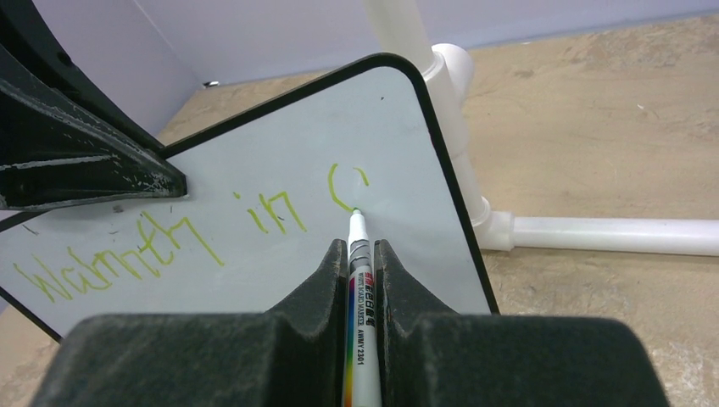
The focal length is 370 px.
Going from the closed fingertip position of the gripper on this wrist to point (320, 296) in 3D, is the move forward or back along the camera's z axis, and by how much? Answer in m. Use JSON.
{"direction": "back", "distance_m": 0.054}

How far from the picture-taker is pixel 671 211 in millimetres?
287

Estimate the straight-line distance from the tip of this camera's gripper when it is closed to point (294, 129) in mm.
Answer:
81

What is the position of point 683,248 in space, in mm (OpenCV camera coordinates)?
(222, 28, 254)

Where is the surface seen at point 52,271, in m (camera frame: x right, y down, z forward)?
(-0.198, 0.039, 0.229)

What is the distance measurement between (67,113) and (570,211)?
352mm

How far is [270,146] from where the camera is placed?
0.613 ft

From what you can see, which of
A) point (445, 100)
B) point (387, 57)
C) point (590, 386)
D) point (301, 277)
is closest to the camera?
point (590, 386)

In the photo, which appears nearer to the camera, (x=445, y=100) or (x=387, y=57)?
(x=387, y=57)

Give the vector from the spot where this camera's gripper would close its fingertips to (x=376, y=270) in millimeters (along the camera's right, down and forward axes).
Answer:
(5, -5, -20)

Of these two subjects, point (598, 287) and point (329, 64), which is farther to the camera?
point (329, 64)

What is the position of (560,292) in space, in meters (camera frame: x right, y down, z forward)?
(0.149, 0.064, 0.282)

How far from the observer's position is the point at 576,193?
0.33 m

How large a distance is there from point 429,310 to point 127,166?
172 millimetres

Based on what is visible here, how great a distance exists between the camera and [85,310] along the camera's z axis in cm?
24.6

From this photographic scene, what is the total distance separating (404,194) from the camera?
0.20 meters

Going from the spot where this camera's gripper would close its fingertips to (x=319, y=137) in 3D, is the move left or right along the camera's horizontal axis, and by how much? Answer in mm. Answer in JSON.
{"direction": "left", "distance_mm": 22}

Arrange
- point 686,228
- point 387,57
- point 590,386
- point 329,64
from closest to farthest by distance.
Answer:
1. point 590,386
2. point 387,57
3. point 686,228
4. point 329,64

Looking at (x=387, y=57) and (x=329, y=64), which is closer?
(x=387, y=57)

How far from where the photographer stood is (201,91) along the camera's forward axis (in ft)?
2.67

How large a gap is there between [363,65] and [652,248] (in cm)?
24.6

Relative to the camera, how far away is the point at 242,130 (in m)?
0.18

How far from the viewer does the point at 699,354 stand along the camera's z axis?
22.8 centimetres

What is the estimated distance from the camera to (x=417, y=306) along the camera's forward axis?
0.09 metres

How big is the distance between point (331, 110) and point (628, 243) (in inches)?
9.38

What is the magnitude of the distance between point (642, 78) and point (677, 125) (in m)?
0.08

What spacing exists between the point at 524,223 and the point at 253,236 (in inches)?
8.27
